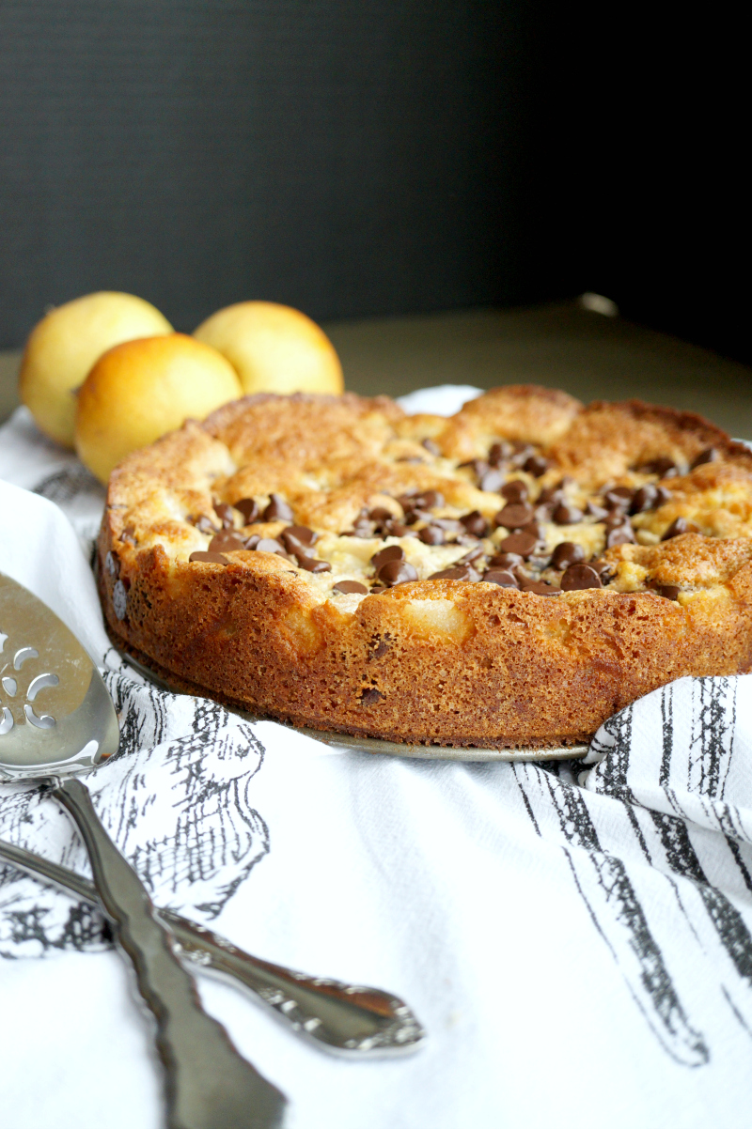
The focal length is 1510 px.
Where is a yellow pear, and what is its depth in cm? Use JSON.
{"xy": [147, 395], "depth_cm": 58.4}
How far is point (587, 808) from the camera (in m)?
0.402
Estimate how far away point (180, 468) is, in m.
0.521
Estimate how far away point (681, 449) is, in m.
0.546
